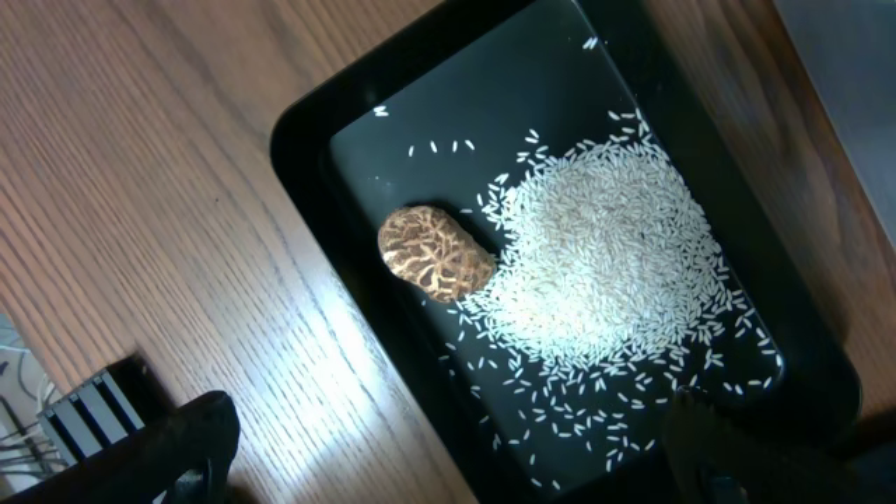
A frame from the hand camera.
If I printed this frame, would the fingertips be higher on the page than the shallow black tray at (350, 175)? No.
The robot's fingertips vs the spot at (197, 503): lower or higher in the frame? In the frame, the robot's fingertips appear higher than the spot at (197, 503).
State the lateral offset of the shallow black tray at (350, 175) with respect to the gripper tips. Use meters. About 0.057 meters to the left, I think.
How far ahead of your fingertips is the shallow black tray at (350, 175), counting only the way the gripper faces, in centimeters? 18.2 centimeters.
